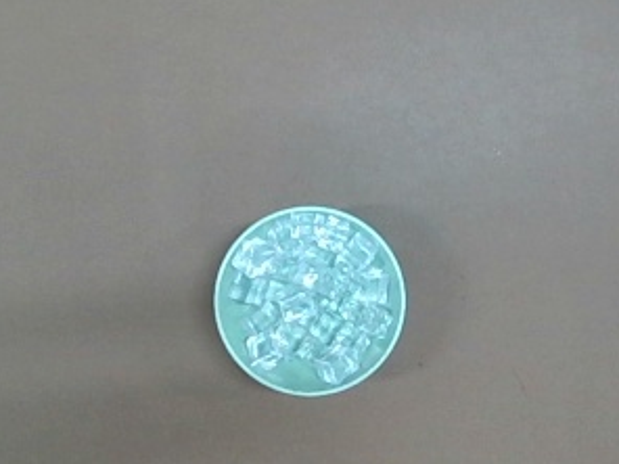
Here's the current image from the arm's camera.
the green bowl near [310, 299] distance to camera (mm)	596
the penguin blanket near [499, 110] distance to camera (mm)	not in view
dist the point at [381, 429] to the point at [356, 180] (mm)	193
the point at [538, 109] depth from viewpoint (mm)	607
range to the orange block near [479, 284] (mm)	not in the image
